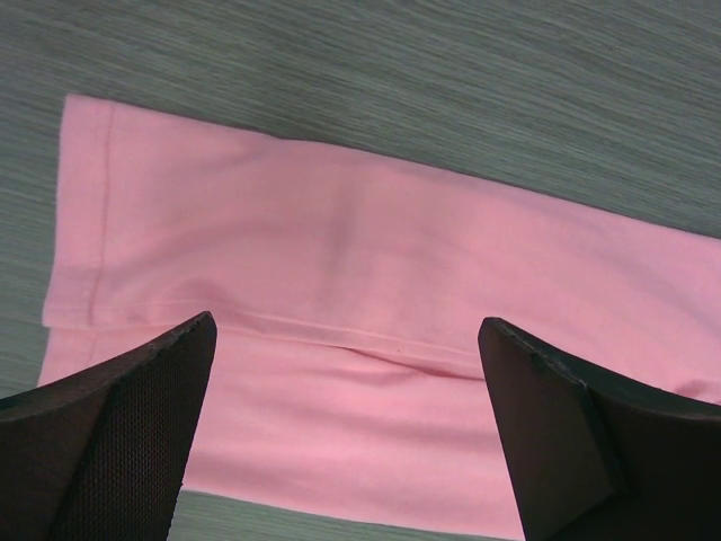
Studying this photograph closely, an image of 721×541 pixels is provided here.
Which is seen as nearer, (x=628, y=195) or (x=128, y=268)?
(x=128, y=268)

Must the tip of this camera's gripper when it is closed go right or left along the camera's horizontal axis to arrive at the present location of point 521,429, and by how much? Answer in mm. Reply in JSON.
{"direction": "right", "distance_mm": 45}

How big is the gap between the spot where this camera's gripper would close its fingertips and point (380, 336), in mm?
111

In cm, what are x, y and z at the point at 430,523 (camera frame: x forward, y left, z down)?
(28.1, -4.4, 16.0)

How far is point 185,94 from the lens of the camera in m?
0.229

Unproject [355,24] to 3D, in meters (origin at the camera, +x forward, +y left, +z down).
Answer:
(0.232, 0.003, -0.131)

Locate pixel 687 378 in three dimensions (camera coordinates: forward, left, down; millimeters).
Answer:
(283, -211, 68)

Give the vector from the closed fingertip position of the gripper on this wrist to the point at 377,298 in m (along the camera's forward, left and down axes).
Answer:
(0.106, -0.013, -0.004)

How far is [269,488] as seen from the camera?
0.266 meters

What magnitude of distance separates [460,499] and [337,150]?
0.749ft

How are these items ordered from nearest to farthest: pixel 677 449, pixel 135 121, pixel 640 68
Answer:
pixel 677 449
pixel 135 121
pixel 640 68

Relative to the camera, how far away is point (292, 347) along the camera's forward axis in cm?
25.5

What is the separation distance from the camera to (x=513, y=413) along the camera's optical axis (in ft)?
0.394

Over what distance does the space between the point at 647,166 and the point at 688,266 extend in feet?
0.226

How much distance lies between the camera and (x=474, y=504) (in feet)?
0.925

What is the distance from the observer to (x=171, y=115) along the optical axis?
230mm

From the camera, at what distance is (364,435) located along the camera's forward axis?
26.9 cm

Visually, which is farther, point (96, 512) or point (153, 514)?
point (153, 514)

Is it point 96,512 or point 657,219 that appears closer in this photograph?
point 96,512

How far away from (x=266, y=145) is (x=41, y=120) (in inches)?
4.51

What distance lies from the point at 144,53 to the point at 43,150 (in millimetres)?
73

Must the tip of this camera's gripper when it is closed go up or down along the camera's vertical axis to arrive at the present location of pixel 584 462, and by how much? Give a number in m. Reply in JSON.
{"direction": "down", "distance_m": 0.018}

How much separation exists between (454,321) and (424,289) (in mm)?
27

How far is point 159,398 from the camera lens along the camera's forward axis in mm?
104

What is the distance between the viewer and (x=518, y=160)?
25.1 cm

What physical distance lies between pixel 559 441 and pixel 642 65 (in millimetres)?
249

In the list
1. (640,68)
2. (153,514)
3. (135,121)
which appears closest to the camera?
(153,514)
